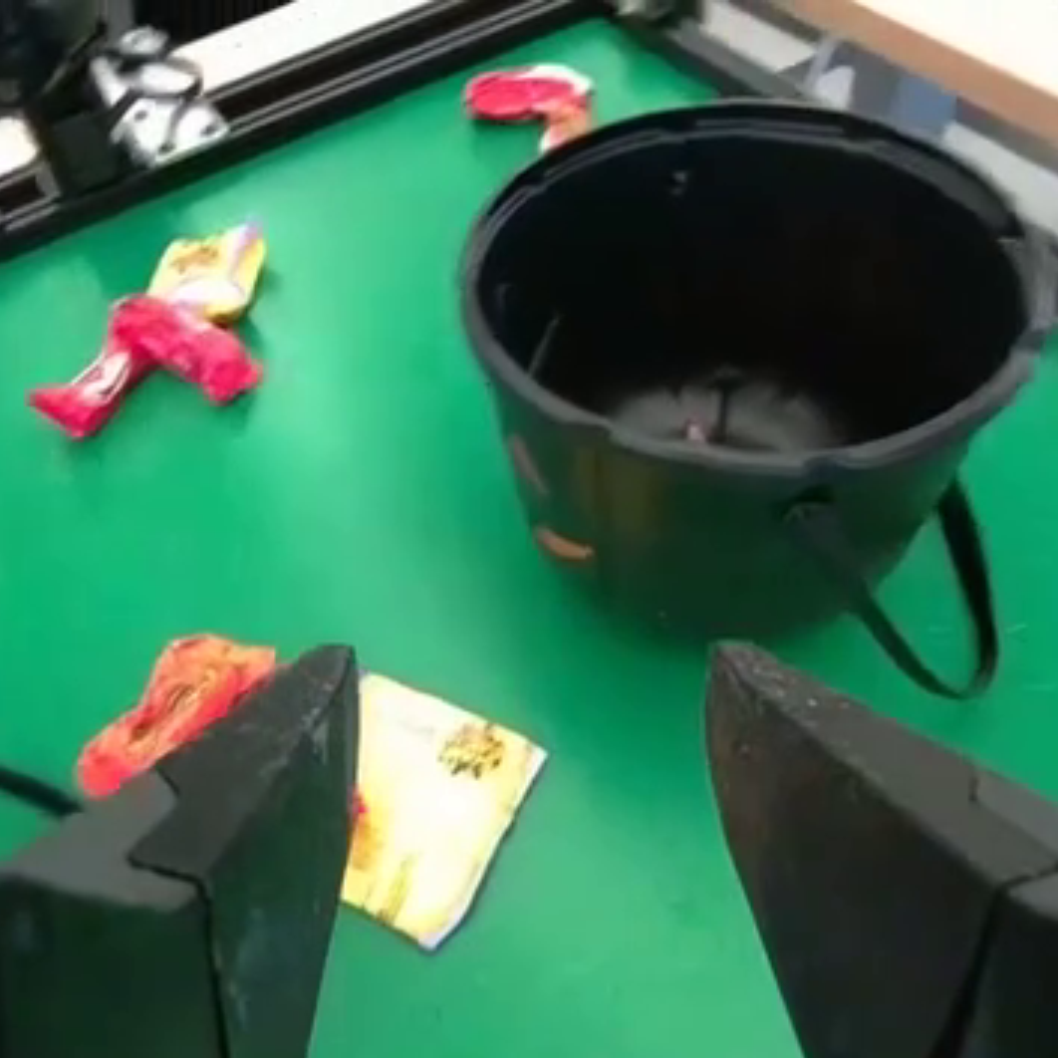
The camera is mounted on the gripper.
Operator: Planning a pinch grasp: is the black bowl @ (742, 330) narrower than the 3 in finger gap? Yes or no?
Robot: No
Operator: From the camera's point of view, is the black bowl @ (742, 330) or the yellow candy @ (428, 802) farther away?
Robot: The black bowl
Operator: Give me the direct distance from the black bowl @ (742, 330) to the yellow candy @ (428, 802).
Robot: Roughly 23.4 cm
